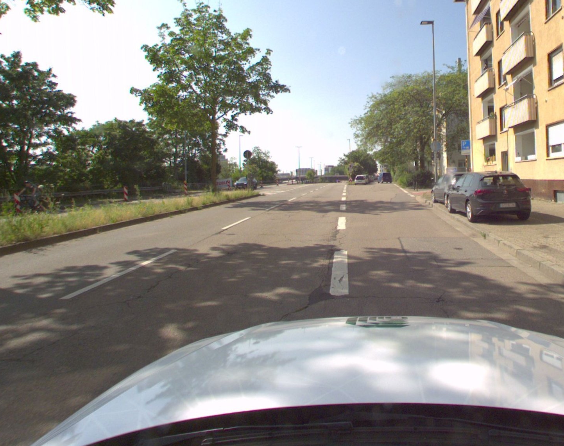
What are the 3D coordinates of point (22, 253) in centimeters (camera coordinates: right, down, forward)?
(-513, 53, 948)

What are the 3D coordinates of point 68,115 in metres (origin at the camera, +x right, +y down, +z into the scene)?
(-15.54, -8.25, 32.64)

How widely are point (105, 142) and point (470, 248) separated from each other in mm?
38053

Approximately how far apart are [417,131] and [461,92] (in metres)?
6.39

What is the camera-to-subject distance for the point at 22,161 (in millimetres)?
31490

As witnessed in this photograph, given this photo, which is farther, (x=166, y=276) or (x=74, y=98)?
(x=74, y=98)

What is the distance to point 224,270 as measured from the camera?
22.3 ft

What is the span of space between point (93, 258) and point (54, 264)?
57cm

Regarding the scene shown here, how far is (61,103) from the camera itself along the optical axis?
108 feet

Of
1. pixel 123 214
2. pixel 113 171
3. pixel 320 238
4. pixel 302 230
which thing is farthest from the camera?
pixel 113 171

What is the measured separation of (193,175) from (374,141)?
108 feet

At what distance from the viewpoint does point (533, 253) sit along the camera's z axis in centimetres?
592

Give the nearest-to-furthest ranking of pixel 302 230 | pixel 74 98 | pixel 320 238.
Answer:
pixel 320 238, pixel 302 230, pixel 74 98

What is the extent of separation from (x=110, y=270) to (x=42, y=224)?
3.93 m

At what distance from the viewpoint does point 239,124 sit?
23617 mm

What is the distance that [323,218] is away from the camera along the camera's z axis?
1347cm

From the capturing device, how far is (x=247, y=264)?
7106 mm

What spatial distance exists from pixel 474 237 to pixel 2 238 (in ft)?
33.9

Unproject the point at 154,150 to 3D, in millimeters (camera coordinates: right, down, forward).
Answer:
(-13704, -8291, 46920)

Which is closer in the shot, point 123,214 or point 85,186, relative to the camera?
point 123,214

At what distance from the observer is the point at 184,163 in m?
62.1

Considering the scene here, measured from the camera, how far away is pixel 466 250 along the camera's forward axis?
6.99 metres

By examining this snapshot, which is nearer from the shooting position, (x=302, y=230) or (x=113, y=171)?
(x=302, y=230)
